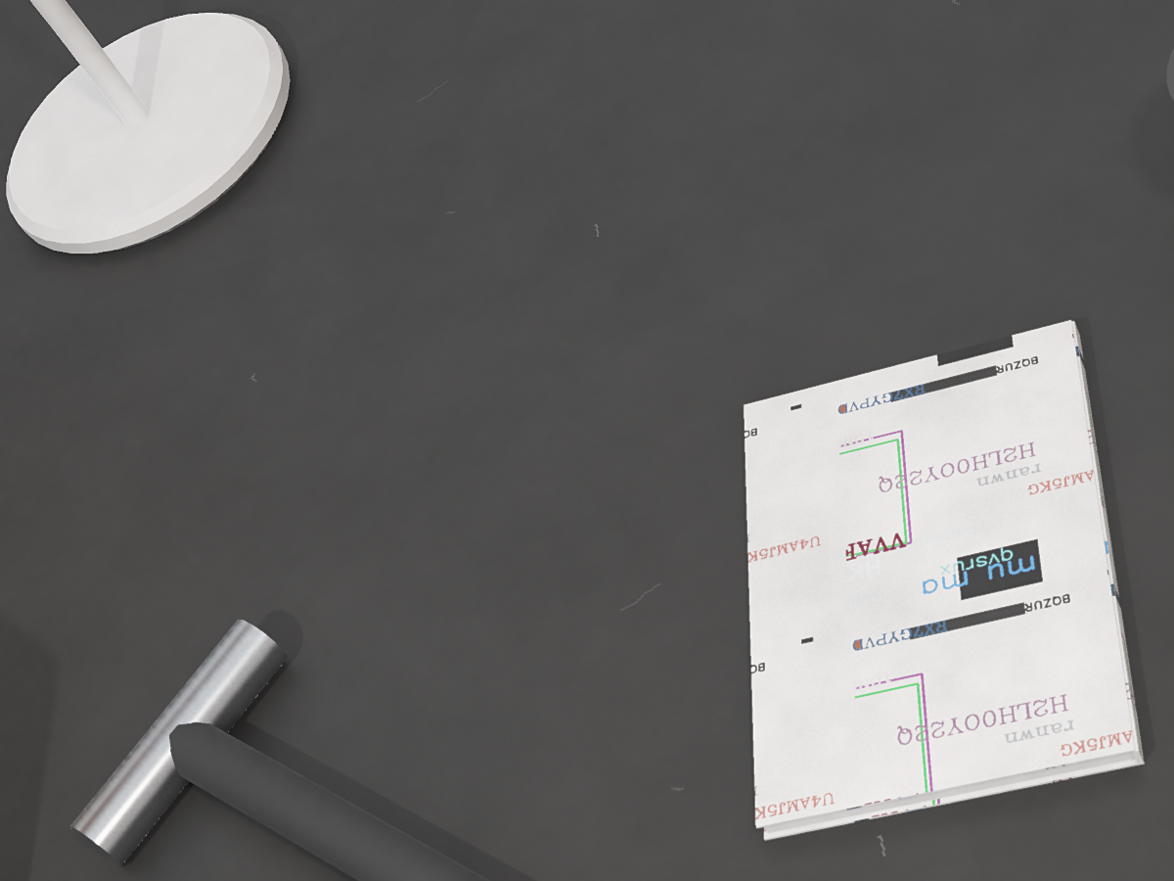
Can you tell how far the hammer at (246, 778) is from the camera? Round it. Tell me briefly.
It's roughly 39 inches from the lens.

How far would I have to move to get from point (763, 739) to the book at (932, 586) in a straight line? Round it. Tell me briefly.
Roughly 3 inches in a straight line.

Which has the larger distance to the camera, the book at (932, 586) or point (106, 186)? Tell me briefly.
It would be point (106, 186).

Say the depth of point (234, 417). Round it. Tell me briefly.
46 inches, roughly.

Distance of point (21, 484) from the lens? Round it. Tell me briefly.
It's roughly 48 inches from the lens.

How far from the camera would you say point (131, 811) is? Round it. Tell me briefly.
I'd estimate 40 inches.

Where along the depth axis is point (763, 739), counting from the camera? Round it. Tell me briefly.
Roughly 36 inches from the viewpoint.

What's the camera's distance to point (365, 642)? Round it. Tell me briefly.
Roughly 41 inches.

